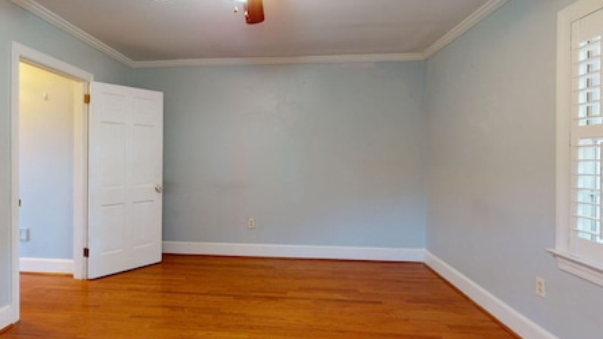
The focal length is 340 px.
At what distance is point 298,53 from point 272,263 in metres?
2.41

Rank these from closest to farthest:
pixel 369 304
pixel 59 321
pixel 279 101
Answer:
pixel 59 321, pixel 369 304, pixel 279 101

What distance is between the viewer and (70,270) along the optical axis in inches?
124

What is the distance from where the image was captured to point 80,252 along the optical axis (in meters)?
3.09

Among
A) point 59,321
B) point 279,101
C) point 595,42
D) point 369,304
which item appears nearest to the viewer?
point 595,42

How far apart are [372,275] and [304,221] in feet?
3.12

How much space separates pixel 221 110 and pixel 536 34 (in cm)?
298

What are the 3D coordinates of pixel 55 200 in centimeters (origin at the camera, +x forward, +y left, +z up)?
(313, 252, -32)

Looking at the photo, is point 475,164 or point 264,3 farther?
point 475,164

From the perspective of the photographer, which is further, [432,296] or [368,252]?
[368,252]

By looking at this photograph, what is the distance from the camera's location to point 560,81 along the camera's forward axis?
2165 millimetres

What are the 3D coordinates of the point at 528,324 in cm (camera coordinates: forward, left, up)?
(248, -143, -100)

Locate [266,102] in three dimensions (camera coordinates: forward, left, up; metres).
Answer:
(4.04, 0.46, 0.81)

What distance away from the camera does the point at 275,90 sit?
4.03 metres

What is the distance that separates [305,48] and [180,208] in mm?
2421

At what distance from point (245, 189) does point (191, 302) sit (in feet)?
5.26

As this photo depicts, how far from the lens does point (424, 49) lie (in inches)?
154

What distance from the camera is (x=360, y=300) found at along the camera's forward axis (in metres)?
3.04

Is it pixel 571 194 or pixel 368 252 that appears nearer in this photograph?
pixel 571 194

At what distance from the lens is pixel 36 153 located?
3.11 metres

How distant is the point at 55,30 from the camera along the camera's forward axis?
2.55 m

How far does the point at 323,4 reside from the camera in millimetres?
2594

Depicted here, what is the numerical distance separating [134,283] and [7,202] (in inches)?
53.6
